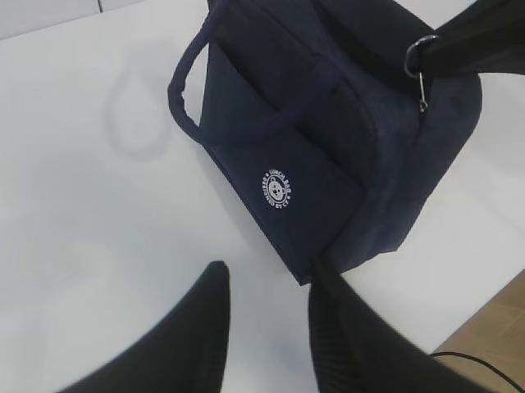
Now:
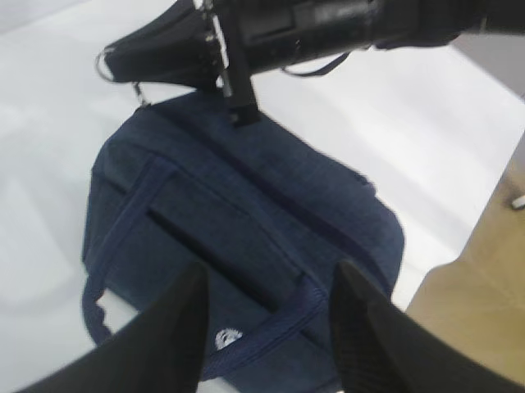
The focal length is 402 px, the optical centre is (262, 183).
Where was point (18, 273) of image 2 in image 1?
[156, 159]
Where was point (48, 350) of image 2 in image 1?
[168, 218]
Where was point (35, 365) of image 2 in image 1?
[156, 227]
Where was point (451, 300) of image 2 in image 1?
out of view
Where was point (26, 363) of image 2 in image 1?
[149, 224]
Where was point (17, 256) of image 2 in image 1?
[158, 147]
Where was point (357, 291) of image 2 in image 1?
on the gripper
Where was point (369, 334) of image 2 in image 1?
on the gripper
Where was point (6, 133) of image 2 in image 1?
[166, 63]
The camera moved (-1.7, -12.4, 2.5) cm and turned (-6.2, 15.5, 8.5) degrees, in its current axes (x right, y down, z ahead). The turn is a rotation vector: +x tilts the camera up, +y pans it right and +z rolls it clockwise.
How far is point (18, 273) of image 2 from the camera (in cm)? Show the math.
In image 1: (156, 159)
Lens distortion: small
Corrected for the turn = (156, 159) rotated by (6.2, -15.5, -8.5) degrees = (19, 136)
Shift in y = 136 − 273 = -137 px
Pixels from centre = 136 − 183 = -47 px
Depth = (focal length × move down − pixels from centre × move ahead) / shift = (402 × (-12.4) − (-47) × 2.5) / (-137) = (-4984.8 − (-117.5)) / (-137) = -4867.3 / (-137) = 35.5 cm
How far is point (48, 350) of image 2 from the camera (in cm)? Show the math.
In image 1: (168, 218)
Lens distortion: small
Corrected for the turn = (168, 218) rotated by (6.2, -15.5, -8.5) degrees = (47, 199)
Shift in y = 199 − 350 = -151 px
Pixels from centre = 199 − 183 = 16 px
Depth = (focal length × move down − pixels from centre × move ahead) / shift = (402 × (-12.4) − 16 × 2.5) / (-151) = (-4984.8 − 40) / (-151) = -5024.8 / (-151) = 33.3 cm
